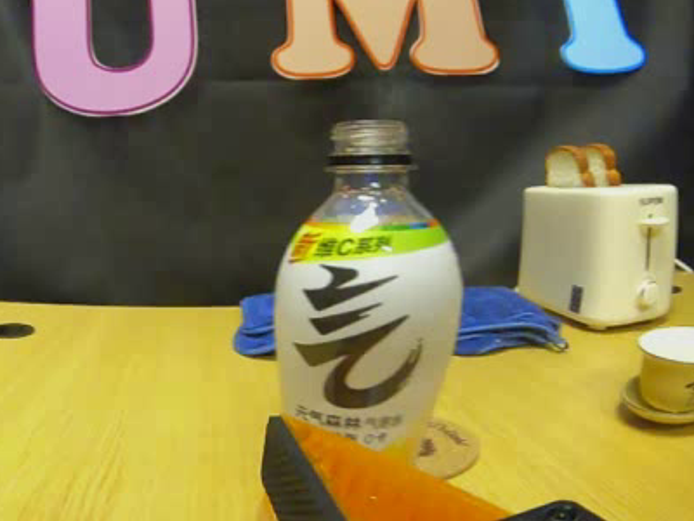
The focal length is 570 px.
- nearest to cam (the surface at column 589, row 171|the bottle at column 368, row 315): The bottle at column 368, row 315
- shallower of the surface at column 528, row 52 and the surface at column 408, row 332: The surface at column 408, row 332
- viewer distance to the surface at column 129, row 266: 78.8 centimetres
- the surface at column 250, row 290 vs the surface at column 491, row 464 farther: The surface at column 250, row 290
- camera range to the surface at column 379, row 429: 18.7 centimetres
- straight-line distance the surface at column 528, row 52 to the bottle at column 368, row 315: 80.8 centimetres
